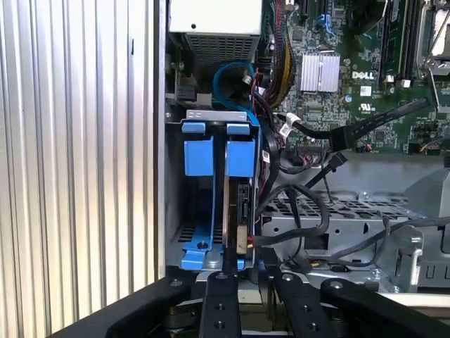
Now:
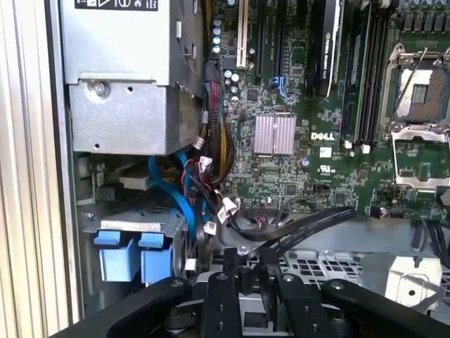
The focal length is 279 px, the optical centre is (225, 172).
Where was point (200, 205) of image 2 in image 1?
[264, 121]
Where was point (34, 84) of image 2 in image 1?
[78, 30]
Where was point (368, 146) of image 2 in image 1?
[408, 81]
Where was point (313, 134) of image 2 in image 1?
[354, 73]
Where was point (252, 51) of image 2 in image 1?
out of view
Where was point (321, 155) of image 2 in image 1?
[362, 94]
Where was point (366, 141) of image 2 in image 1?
[405, 77]
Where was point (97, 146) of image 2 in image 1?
[193, 26]
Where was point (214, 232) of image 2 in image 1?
[267, 161]
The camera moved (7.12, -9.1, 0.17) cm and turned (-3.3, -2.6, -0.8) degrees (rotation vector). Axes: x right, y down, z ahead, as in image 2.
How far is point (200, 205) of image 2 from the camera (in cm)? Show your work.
Match in image 1: (264, 121)
Lens distortion: small
Corrected for the turn = (264, 121) rotated by (3.3, 2.6, 0.8) degrees = (278, 104)
Parallax in y = 104 − 205 = -101 px
Pixels from centre = 104 − 172 = -68 px
Depth = (focal length × move down − pixels from centre × move ahead) ÷ parallax = (279 × (-9.1) − (-68) × 0.17) ÷ (-101) = (-2538.9 − (-11.56)) ÷ (-101) = -2527.34 ÷ (-101) = 25.0 cm
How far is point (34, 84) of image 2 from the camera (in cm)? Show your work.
Match in image 1: (78, 30)
Lens distortion: small
Corrected for the turn = (78, 30) rotated by (3.3, 2.6, 0.8) degrees = (92, 11)
Parallax in y = 11 − 84 = -73 px
Pixels from centre = 11 − 172 = -161 px
Depth = (focal length × move down − pixels from centre × move ahead) ÷ parallax = (279 × (-9.1) − (-161) × 0.17) ÷ (-73) = (-2538.9 − (-27.37)) ÷ (-73) = -2511.53 ÷ (-73) = 34.4 cm
